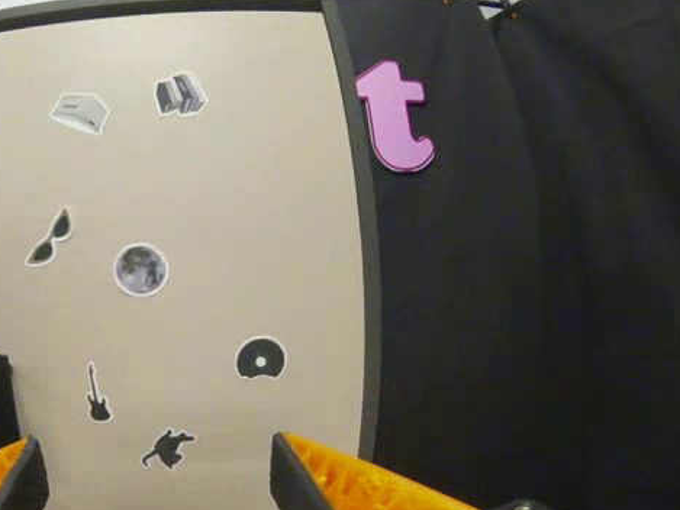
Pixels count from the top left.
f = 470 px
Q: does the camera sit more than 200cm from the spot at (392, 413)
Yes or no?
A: no
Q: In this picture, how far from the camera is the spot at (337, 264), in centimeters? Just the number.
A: 36.5
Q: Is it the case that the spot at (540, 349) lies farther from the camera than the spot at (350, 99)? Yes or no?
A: yes
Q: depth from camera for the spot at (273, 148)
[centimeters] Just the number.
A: 35.1
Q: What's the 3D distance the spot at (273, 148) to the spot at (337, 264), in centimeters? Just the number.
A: 11.1
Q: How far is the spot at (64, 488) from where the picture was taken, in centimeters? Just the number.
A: 30.0
